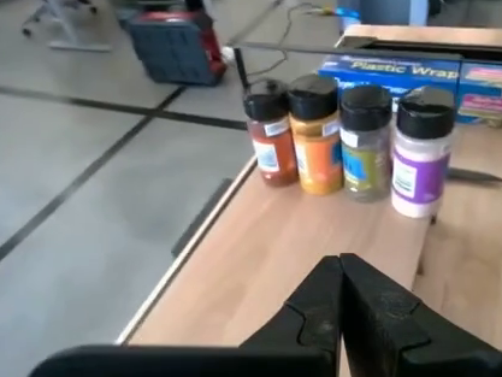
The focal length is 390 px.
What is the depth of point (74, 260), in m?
1.516
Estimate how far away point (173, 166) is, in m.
1.834
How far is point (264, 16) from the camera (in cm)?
293.4
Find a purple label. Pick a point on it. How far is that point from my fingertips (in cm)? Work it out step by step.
Where the fingertips would meet: pixel (335, 272), depth ≈ 11.0 cm
Purple label: pixel (418, 176), depth ≈ 32.1 cm
Ahead = object depth − fingertip depth = 32.1 − 11.0 = 21.1 cm
Right of the fingertips ≈ 8.8 cm
Down from the fingertips ≈ -4.2 cm
Straight-line distance = √(ahead² + right² + down²) = √(21.1² + 8.8² + (-4.2)²) = 23.2 cm
